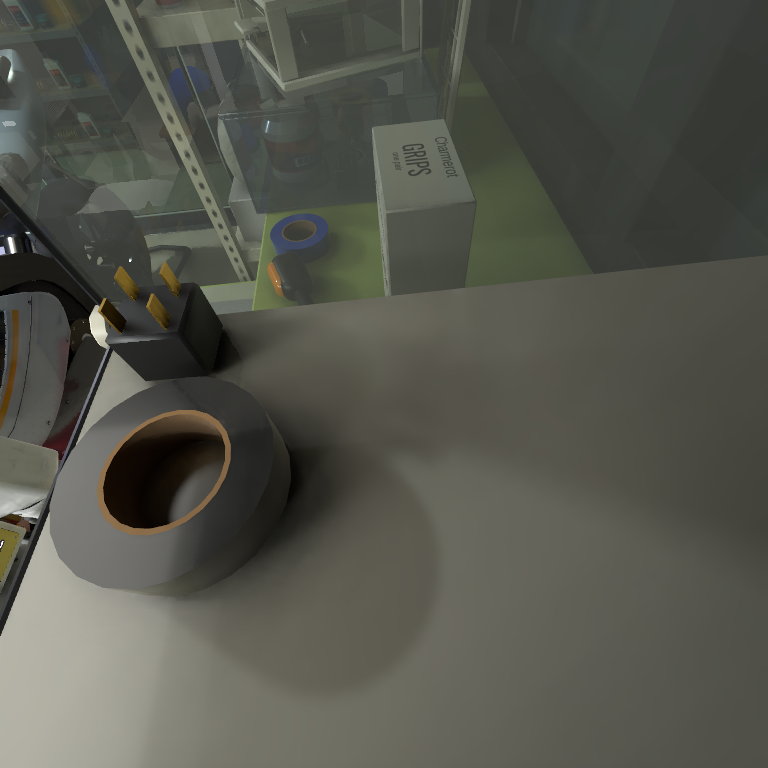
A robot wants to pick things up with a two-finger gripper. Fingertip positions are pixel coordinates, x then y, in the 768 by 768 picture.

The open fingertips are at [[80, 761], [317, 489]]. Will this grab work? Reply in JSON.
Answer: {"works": false, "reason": "slips"}

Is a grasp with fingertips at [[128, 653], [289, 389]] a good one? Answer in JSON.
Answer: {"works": true}

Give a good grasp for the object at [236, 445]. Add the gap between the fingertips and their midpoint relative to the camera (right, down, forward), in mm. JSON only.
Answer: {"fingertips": [[72, 618], [274, 386]], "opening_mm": 86, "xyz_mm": [-63, 32, 125]}

